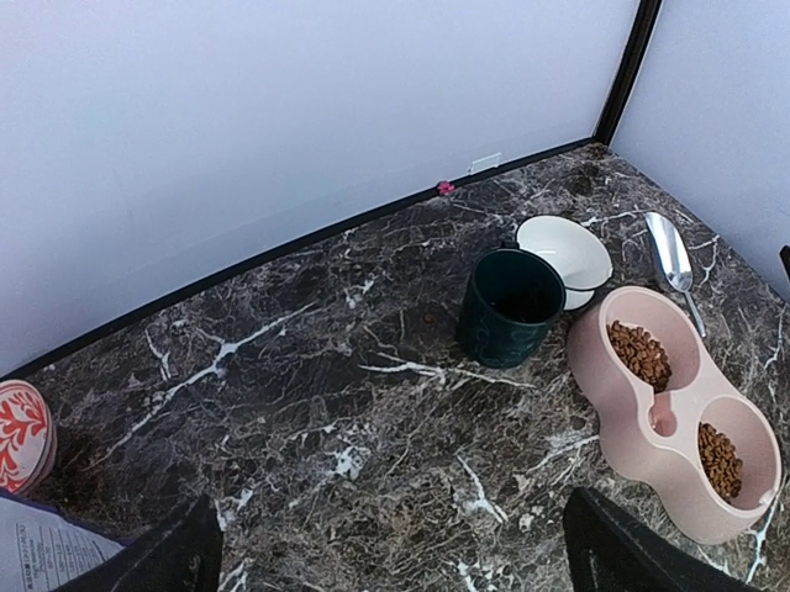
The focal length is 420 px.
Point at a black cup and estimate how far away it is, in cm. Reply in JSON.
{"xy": [514, 299], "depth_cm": 40.9}
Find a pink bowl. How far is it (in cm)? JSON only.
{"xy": [648, 431], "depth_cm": 30.7}
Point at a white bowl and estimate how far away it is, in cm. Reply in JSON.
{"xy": [563, 243], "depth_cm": 44.8}
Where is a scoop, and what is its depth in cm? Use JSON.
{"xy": [670, 249], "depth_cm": 46.1}
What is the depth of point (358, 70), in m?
0.399
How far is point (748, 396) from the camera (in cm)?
38.3
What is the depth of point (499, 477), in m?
0.333
